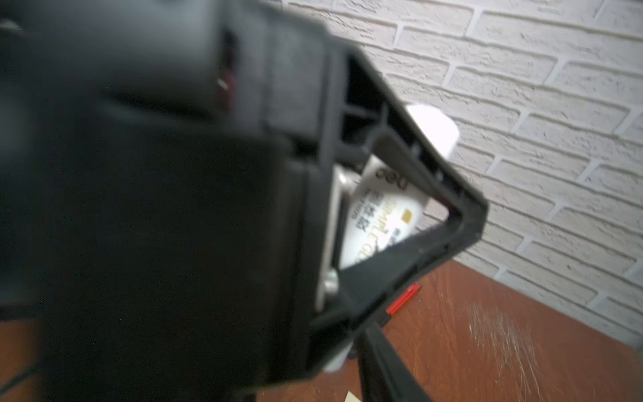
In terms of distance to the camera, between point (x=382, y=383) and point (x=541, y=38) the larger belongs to point (x=541, y=38).
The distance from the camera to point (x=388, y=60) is 55.0 centimeters.
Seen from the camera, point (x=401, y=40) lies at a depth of 52.6 centimeters.
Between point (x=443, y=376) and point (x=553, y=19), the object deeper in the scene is point (x=553, y=19).
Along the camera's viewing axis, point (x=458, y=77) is 50.0 centimeters out.
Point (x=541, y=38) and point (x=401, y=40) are 25.3 centimeters apart.
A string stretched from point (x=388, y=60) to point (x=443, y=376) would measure 59.9 centimeters.
